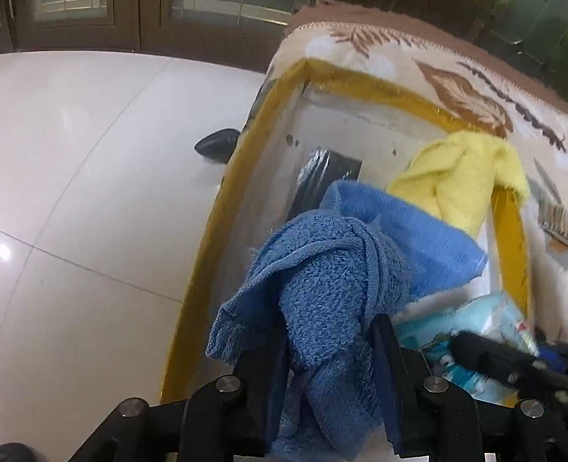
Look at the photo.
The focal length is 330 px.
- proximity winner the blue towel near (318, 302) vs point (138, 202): The blue towel near (318, 302)
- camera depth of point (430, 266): 0.168 metres
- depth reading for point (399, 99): 0.237 metres
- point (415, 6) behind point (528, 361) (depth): 0.597 metres
